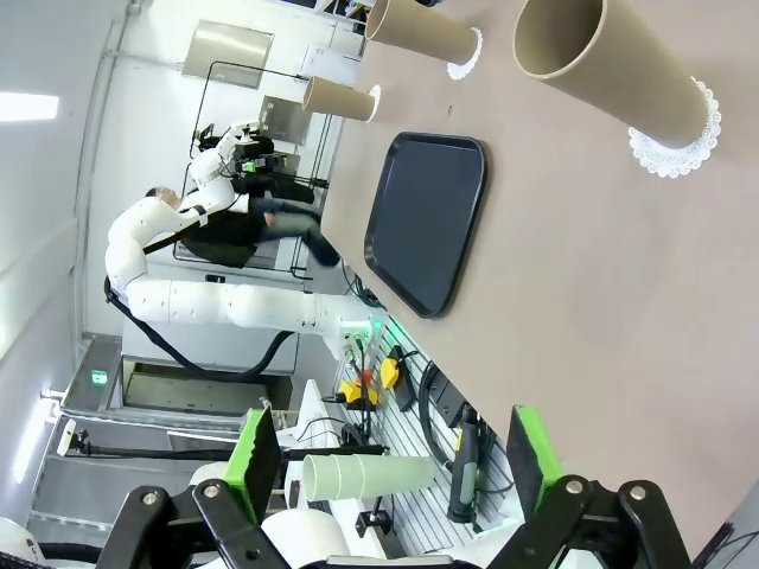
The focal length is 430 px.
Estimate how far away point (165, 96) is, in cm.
336.7
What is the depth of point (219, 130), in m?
3.702
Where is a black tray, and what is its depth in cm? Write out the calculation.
Location: (431, 189)
Edges: (402, 297), (445, 136)
Size in the image = sqrt((445 - 402)**2 + (297 - 136)**2) = 167 px
Actual size ~ 26.5 cm
Depth = focal length * actual size / size in the image = 430 * 26.5 / 167 = 68.2 cm
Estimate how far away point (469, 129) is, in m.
0.583
